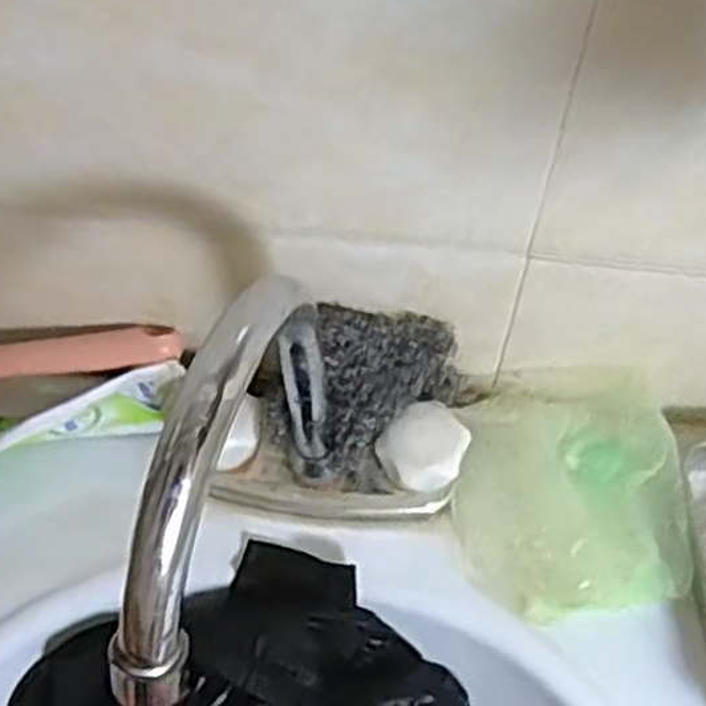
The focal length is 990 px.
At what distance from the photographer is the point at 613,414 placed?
0.499 metres

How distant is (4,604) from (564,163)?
344 millimetres

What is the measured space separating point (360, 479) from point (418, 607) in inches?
2.89

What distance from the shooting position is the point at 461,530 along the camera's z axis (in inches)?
19.60

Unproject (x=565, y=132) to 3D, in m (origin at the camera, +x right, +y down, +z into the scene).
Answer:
(0.069, -0.071, 0.326)

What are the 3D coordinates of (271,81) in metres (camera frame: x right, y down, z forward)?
(-0.026, -0.087, 0.321)

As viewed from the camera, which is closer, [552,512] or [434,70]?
[434,70]

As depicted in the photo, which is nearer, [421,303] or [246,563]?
[421,303]

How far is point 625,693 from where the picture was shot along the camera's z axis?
1.535 ft

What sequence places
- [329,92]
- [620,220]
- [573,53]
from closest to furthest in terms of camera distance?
[573,53], [329,92], [620,220]

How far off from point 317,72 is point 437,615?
0.289 meters

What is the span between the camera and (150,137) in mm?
353

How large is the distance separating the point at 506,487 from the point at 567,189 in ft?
0.621

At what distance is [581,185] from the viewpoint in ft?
1.150

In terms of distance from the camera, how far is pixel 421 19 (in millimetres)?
287

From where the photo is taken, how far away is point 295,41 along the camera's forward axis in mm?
302

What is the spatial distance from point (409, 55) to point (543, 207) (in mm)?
91

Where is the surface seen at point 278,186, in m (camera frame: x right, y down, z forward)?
(-0.028, -0.062, 0.374)

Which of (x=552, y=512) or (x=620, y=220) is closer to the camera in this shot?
(x=620, y=220)

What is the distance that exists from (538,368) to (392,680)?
0.177m

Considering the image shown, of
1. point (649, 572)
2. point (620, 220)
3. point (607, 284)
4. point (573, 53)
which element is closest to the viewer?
point (573, 53)

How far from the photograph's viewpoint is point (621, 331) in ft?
1.442

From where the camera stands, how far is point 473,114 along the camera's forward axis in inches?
12.74
